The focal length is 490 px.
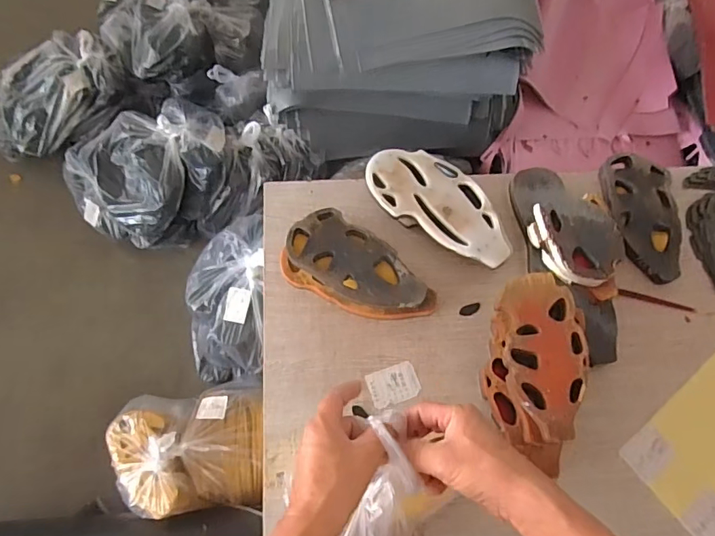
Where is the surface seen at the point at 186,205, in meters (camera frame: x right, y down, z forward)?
(-0.515, -0.187, 1.489)

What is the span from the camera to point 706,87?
5.072 feet

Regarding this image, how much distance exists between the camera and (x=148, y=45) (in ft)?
4.950

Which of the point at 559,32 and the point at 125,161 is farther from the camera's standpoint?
the point at 559,32

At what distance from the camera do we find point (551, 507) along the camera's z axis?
1.253 ft

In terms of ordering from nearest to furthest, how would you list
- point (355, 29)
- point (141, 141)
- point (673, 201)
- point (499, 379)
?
point (499, 379) < point (673, 201) < point (355, 29) < point (141, 141)

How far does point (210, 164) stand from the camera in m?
1.377

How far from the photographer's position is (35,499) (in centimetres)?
136.8

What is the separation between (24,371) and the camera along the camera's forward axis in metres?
1.518

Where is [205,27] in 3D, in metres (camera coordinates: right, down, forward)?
(-0.478, -0.755, 1.548)

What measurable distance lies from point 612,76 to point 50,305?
2074mm

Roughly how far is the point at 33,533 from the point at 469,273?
1070mm

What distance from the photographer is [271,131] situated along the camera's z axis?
1.480 meters

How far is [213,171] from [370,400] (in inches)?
37.51

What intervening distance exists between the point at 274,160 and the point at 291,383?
0.936m

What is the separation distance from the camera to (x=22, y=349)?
5.056ft

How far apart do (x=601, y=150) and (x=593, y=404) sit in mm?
1159

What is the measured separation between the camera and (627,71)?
69.46 inches

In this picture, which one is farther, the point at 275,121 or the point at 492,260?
the point at 275,121

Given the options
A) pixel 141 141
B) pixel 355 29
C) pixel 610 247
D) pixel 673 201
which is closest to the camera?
pixel 610 247

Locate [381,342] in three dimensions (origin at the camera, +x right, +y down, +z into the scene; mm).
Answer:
(35, 109, 716)

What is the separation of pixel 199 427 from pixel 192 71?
109.8 centimetres

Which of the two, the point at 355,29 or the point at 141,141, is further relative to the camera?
the point at 141,141
